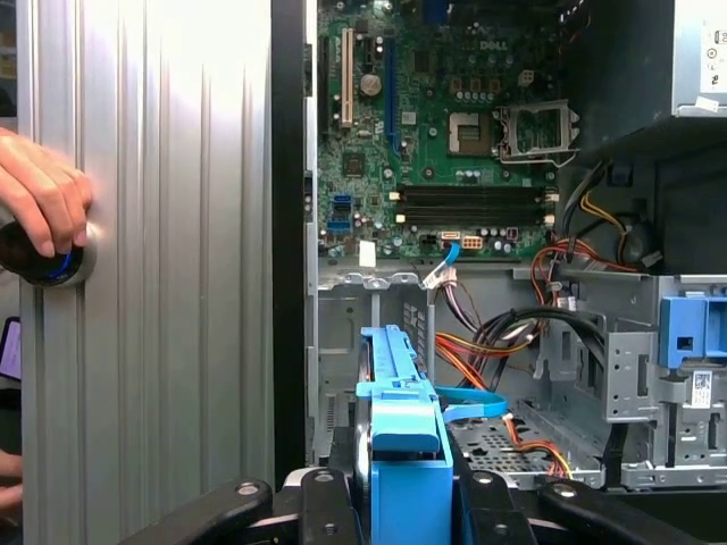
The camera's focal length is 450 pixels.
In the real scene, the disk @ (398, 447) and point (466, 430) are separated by 30.2 cm, point to point.
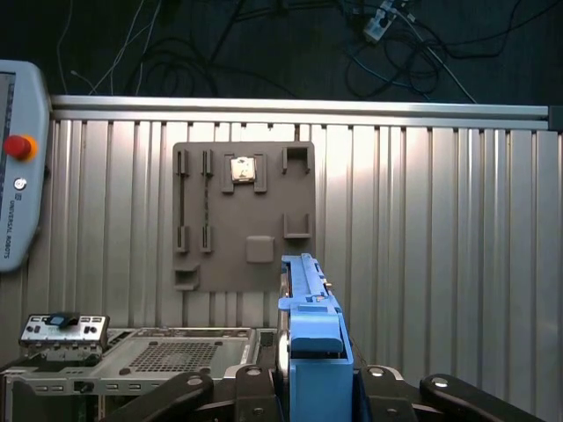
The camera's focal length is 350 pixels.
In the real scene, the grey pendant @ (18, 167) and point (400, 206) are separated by 54.7 cm, point to point.
